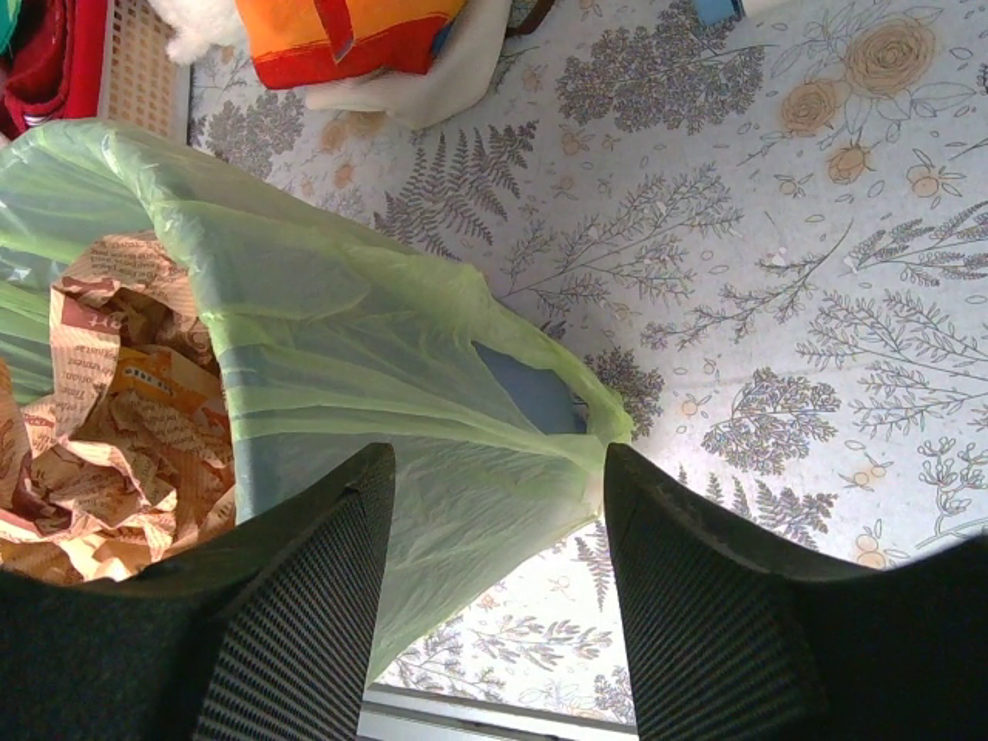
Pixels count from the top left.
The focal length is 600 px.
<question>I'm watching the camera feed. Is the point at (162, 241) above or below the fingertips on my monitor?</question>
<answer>Above.</answer>
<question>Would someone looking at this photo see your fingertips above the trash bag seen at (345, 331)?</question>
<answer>No.</answer>
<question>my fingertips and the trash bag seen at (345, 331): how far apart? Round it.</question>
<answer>Approximately 7 cm.</answer>
